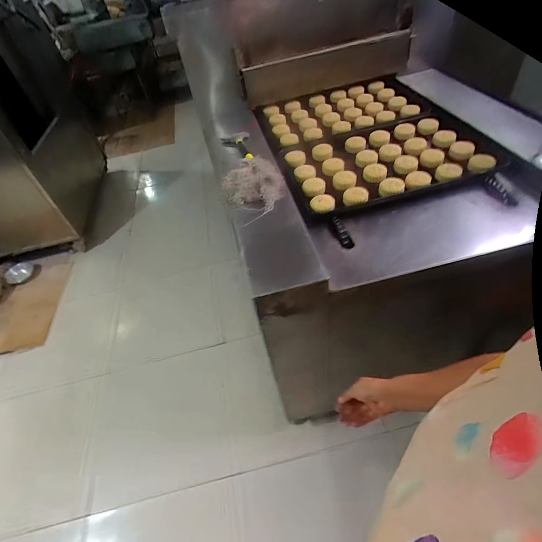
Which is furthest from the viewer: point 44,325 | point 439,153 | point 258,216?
point 44,325

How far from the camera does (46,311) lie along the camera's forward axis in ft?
6.371

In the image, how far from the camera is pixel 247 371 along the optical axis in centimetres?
162.2

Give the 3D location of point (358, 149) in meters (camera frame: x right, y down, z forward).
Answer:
(0.313, -0.436, 1.180)

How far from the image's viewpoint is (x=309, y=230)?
0.891 meters

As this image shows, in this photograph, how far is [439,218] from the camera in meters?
0.893

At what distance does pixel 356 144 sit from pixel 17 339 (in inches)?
79.49

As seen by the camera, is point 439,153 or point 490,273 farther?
point 439,153

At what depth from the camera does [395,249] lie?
84.3 cm

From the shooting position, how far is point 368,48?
1.480 m

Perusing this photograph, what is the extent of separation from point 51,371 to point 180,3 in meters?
1.865

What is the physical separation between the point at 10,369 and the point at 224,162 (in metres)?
1.596

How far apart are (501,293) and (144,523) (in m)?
1.390

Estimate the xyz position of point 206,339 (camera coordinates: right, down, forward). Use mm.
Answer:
(-350, 371, 1787)

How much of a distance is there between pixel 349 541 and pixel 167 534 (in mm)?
634

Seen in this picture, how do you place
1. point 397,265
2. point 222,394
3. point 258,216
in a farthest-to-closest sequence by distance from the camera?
point 222,394, point 258,216, point 397,265

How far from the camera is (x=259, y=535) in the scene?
1154 mm

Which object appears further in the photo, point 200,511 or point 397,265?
point 200,511

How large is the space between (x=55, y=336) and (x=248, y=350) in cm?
117.8

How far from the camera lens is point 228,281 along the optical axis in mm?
1900

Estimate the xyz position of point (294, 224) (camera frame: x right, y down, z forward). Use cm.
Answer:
(6.5, -12.8, 90.5)

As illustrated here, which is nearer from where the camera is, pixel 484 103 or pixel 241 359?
pixel 484 103

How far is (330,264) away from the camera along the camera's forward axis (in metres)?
0.820
